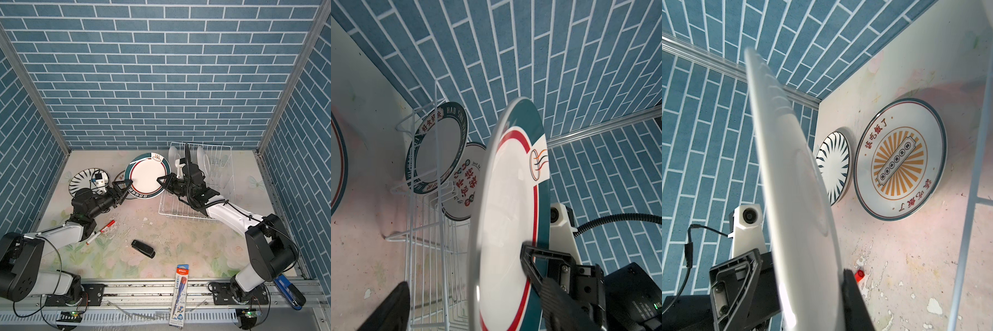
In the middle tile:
With respect to the gripper tips, the lateral displacement of the red-lettered plate at pixel column 466, row 183 is 18 millimeters left.
Depth-wise, along the approach, the red-lettered plate at pixel column 466, row 183 lies in front of the fingers by 381 millimeters.
